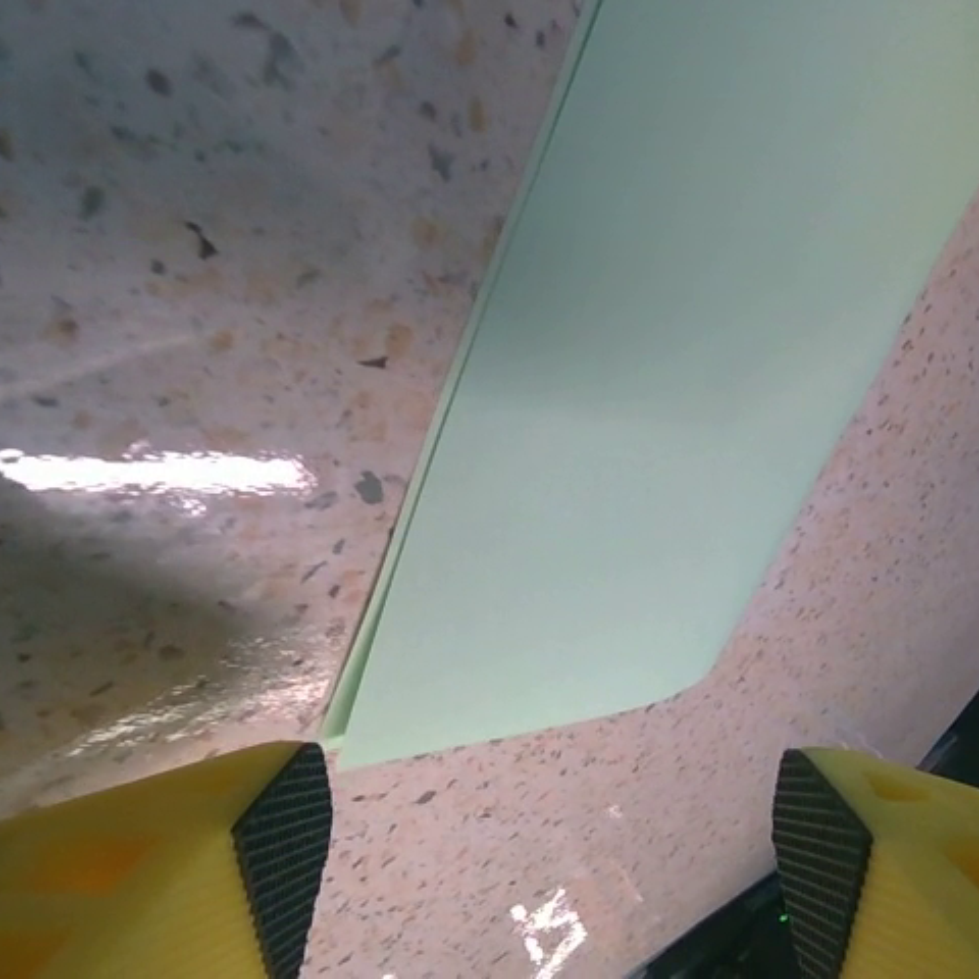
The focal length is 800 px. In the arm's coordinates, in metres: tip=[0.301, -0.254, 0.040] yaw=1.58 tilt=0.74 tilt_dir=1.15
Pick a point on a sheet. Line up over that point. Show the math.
Sheet: pixel (704, 368)
Going straight down, the gripper lands at: (414, 621)
Error right in the picture ≈ 0.053 m
Error up in the picture ≈ 0.021 m
Picture right, in the arm's axes = (cos(yaw), sin(yaw)) = (cos(1.58), sin(1.58)) = (-0.009, 1.000)
Picture up, in the arm's axes = (-sin(yaw), cos(yaw)) = (-1.000, -0.009)
Move = error right · picture right + error up · picture up = 0.053 · (-0.009, 1.000) + 0.021 · (-1.000, -0.009) = (-0.021, 0.053) m
New position = tip + move = (0.301, -0.254) + (-0.021, 0.053) = (0.280, -0.201) m
Distance to move = √((-0.021)² + 0.053²) = 0.057 m
Lined up before moving (within 0.02 m)? 0.057 ≥ 0.02, so no
